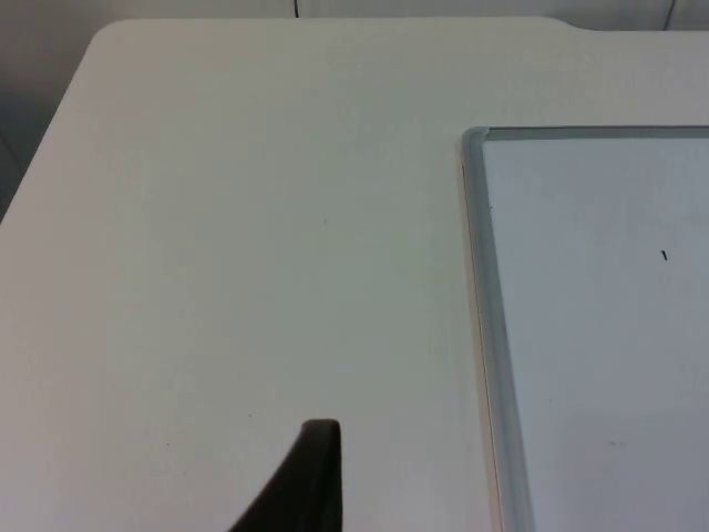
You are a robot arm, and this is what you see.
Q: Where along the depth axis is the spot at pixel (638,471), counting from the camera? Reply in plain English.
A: The spot at pixel (638,471) lies at roughly 0.398 m from the camera.
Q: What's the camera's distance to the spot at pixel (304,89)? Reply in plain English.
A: From where the picture was taken, the spot at pixel (304,89) is about 0.657 m away.
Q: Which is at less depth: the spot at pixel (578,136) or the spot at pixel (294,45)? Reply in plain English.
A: From the camera's viewpoint, the closer of the spot at pixel (578,136) and the spot at pixel (294,45) is the spot at pixel (578,136).
